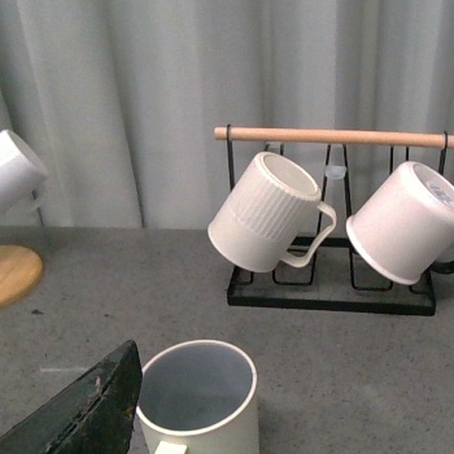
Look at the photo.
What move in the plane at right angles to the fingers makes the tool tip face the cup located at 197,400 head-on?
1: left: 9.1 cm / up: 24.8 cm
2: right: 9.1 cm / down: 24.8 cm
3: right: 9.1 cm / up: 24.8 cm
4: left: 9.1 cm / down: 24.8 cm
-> 4
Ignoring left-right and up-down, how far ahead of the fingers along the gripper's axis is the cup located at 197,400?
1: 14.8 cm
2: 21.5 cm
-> 2
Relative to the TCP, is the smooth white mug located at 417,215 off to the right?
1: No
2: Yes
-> 2
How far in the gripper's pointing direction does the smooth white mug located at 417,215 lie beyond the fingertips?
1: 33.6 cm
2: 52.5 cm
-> 1
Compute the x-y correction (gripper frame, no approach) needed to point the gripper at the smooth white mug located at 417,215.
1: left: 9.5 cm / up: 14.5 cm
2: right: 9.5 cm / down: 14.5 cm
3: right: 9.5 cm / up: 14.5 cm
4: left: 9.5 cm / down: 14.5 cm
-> 2
